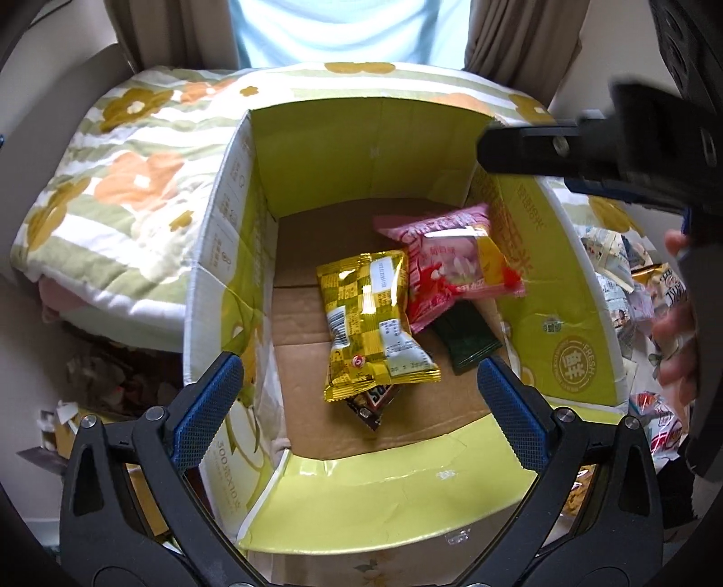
Of the spot at column 445, row 248 and the spot at column 160, row 136, the one in front from the camera's view is the spot at column 445, row 248.
How much farther the spot at column 382, row 50 is than the spot at column 537, row 386 from the camera: 80 cm.
From where the picture was taken, the spot at column 464, row 471 is about 14 cm away.
The Euclidean distance from the spot at column 160, row 136 to the spot at column 373, row 444 measures 91 cm.
Along the camera's viewing axis, the spot at column 373, row 444 is 19 cm out.
In the real scene, the spot at column 382, row 50 and the spot at column 445, row 248 are separated by 132 cm, point to point.
